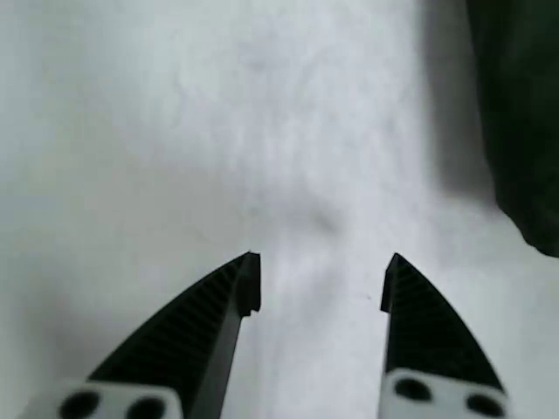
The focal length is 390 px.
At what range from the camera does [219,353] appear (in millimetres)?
95

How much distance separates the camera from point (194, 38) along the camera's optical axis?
0.15 meters

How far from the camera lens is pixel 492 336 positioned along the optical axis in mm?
147

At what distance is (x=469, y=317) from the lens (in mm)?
148

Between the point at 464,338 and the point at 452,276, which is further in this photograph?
the point at 452,276

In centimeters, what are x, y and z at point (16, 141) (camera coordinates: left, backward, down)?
(11.1, -16.7, -2.8)

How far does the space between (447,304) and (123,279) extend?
5.04 inches

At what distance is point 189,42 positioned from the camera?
0.15 meters

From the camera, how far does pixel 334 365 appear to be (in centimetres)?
15.9

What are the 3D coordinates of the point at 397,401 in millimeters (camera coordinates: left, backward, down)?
(-22, -72, 35)

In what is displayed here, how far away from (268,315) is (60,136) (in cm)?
11.3

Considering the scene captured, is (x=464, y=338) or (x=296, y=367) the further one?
(x=296, y=367)

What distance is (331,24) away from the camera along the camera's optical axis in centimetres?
14.1

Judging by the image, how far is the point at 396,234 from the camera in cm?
14.8

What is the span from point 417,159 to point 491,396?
88 mm

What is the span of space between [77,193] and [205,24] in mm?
86

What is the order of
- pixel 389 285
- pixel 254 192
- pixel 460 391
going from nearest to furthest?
pixel 460 391, pixel 389 285, pixel 254 192

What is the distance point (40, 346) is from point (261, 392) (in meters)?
0.10

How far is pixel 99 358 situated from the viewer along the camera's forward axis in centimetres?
17.5

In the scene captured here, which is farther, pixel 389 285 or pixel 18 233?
pixel 18 233

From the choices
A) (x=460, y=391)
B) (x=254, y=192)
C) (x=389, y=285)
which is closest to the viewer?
(x=460, y=391)

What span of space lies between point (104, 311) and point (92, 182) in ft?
0.18

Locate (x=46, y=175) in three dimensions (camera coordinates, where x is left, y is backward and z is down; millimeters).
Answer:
(98, -167, -14)
